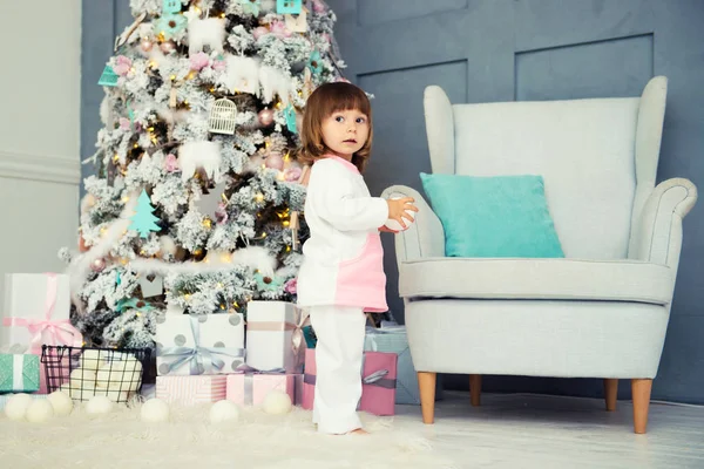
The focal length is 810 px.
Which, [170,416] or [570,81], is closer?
[170,416]

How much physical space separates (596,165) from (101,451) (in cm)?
179

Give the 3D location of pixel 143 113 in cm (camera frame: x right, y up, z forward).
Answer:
(-70, 41, 273)

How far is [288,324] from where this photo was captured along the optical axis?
2389mm

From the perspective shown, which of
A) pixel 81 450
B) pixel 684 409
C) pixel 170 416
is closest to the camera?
pixel 81 450

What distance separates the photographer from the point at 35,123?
3686mm

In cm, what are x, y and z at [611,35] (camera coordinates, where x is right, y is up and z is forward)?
(95, 72, 294)

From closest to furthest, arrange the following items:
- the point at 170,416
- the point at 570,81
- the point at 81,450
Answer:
the point at 81,450, the point at 170,416, the point at 570,81

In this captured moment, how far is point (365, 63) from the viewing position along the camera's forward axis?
342 centimetres

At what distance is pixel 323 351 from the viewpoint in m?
1.84

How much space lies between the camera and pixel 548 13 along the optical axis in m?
3.06

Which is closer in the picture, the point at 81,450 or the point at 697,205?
the point at 81,450

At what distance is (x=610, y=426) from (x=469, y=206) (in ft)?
2.42

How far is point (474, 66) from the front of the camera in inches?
126

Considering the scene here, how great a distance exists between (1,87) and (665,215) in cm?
282

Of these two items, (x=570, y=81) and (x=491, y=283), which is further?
(x=570, y=81)

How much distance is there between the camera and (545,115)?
2730mm

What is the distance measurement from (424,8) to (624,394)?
1.70m

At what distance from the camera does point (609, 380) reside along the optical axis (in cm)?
252

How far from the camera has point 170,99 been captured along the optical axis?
2.72m

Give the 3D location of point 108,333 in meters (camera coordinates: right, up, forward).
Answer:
(-0.82, -0.33, 2.71)

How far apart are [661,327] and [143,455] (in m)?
1.29

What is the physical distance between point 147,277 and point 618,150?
5.29ft
